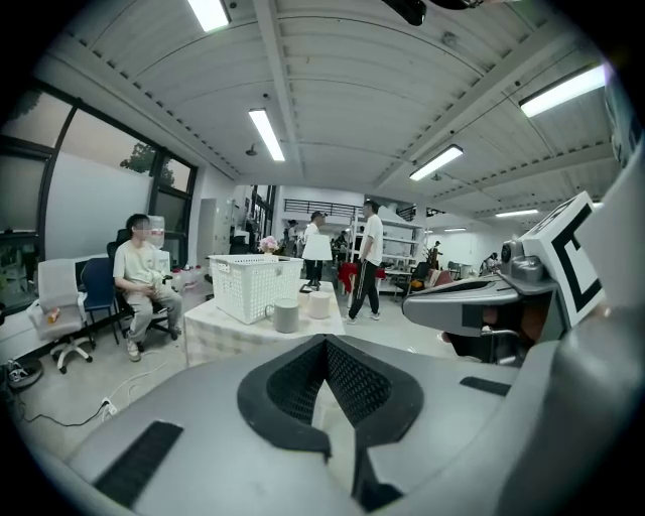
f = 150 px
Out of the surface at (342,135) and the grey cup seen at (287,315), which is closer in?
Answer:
The grey cup seen at (287,315).
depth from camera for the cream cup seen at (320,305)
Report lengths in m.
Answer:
0.57 m.
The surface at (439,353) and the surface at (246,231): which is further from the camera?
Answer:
The surface at (246,231).
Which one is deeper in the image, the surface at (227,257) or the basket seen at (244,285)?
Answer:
The surface at (227,257).
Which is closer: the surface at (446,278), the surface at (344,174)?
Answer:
The surface at (446,278).
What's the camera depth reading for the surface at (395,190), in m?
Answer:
3.76 m.
